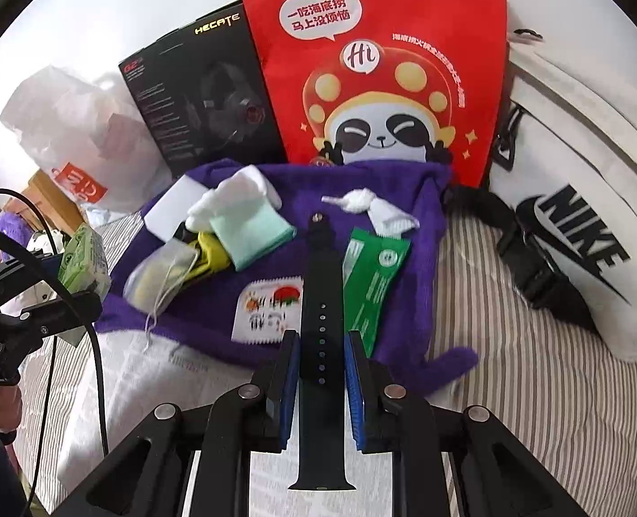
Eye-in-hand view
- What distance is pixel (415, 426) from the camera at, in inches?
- About 2.4 inches
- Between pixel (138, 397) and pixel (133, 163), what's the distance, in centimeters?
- About 33.4 centimeters
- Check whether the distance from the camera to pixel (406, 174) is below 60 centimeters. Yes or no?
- Yes
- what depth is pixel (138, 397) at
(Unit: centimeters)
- About 20.4 centimeters
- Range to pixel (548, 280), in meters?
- About 0.171 meters
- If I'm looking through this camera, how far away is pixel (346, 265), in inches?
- About 9.5 inches
